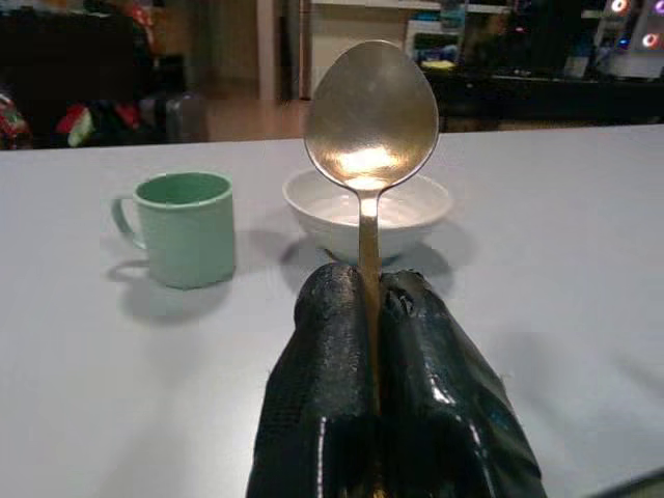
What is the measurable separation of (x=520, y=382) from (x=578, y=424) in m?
0.042

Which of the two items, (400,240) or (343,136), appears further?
(400,240)

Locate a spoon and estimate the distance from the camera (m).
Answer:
[370, 136], 0.133 m

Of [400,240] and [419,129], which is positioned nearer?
[419,129]

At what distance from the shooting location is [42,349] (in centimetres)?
30.4

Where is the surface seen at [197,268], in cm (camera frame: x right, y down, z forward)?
(-11.6, 1.6, 35.7)

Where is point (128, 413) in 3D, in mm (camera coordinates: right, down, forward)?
(-129, 103, 262)

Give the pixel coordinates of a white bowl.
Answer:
(332, 221)

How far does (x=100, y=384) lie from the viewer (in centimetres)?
28.0

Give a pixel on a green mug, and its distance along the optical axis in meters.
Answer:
(188,227), 0.336 meters

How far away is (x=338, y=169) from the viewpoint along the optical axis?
0.439ft

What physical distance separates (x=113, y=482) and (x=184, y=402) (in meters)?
0.057

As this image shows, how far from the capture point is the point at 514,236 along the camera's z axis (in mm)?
474

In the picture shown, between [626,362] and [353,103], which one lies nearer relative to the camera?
[353,103]

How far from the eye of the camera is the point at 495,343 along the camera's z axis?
325 millimetres

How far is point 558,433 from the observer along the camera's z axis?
260 millimetres

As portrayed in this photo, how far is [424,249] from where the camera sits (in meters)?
0.442

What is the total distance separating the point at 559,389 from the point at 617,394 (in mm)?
39

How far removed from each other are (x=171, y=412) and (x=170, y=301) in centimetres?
11.4

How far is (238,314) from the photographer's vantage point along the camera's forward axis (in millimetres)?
345
